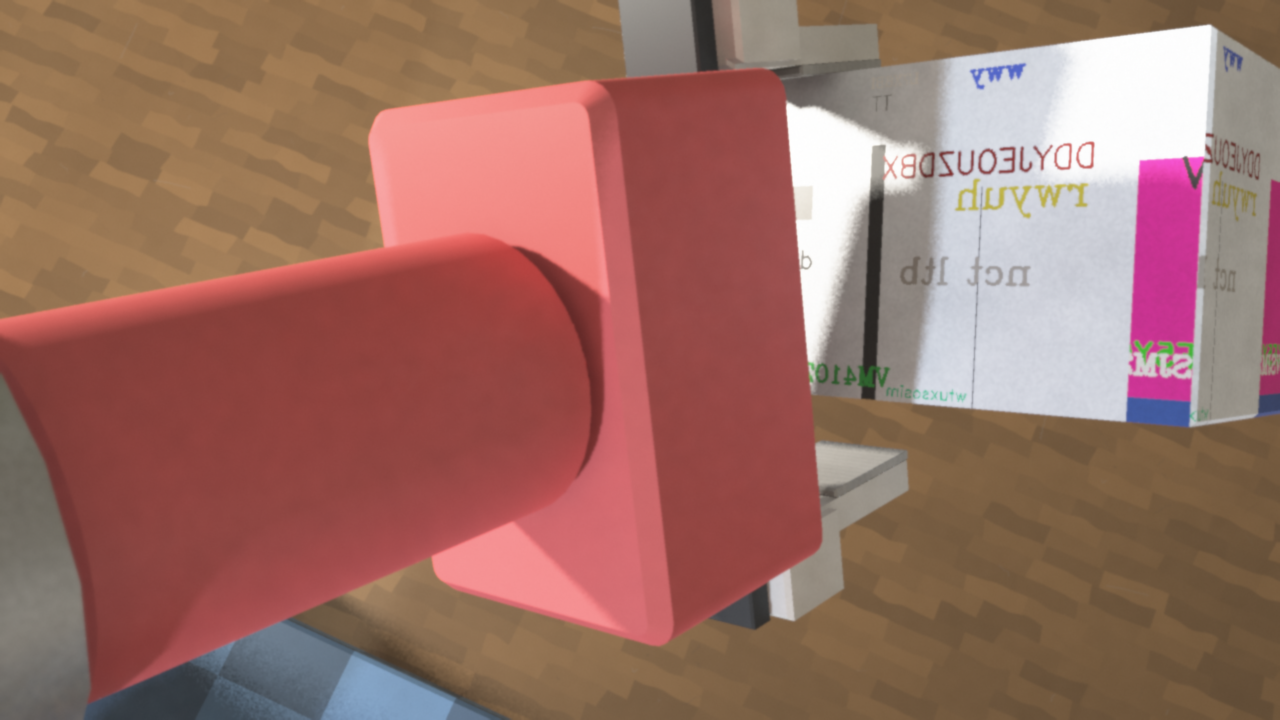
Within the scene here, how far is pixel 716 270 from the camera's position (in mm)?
185

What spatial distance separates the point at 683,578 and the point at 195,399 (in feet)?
0.264

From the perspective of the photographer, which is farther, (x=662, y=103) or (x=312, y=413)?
(x=662, y=103)

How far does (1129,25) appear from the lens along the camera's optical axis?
131.6 centimetres

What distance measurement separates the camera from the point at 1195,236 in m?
0.194

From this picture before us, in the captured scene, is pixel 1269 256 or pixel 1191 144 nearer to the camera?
pixel 1191 144

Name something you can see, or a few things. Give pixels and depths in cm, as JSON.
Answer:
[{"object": "box", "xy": [1046, 230], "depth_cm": 21.0}]

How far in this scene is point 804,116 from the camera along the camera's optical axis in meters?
0.244

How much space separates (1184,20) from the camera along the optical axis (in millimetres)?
1317

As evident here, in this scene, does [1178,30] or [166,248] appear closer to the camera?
[1178,30]

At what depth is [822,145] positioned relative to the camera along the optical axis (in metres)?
0.241

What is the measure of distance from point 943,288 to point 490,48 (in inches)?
45.58

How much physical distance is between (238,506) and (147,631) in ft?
0.053

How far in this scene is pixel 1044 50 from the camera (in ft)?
0.690

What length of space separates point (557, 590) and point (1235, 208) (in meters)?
0.132

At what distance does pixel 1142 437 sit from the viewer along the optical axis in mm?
1197

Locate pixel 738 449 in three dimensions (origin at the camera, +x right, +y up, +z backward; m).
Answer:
(0.016, -0.014, -0.191)

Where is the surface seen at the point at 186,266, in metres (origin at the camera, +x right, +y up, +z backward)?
(-0.473, 0.098, -1.248)
